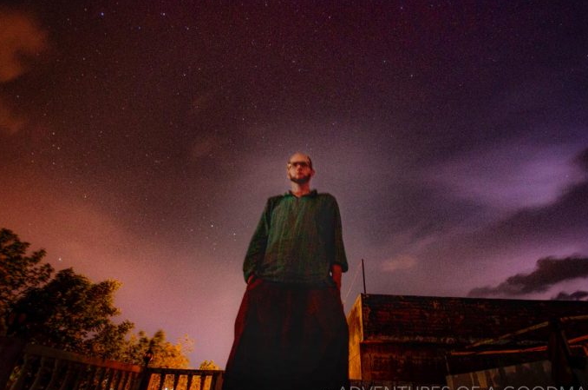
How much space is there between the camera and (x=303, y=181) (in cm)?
327

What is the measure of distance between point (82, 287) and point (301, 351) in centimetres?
2821

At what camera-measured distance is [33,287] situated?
21475 mm

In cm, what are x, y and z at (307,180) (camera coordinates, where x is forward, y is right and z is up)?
(331, 17, 16)

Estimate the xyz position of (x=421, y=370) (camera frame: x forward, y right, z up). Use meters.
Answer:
(10.16, 4.80, -6.63)

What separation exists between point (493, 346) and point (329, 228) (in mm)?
11137

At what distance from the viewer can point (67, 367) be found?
4086 mm

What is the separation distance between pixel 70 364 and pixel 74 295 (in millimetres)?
24053

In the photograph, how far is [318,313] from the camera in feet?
7.42

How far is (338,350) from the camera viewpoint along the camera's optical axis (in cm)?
218

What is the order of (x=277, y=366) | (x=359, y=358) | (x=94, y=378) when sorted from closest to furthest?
(x=277, y=366) < (x=94, y=378) < (x=359, y=358)

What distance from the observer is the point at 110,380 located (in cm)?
514

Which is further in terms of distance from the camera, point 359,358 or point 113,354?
point 113,354

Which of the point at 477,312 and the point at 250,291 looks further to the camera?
the point at 477,312

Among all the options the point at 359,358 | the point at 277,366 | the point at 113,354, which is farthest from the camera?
the point at 113,354

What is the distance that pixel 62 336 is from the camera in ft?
71.4

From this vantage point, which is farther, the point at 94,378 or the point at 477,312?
the point at 477,312

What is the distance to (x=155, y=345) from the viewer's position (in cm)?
3930

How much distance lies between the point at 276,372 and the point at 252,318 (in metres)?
0.44

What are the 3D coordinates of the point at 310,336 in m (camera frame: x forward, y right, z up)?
(2.18, 0.13, -1.13)

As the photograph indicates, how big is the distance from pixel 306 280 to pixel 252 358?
74 cm

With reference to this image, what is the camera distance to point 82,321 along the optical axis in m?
23.4

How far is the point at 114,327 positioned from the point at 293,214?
31.4 m
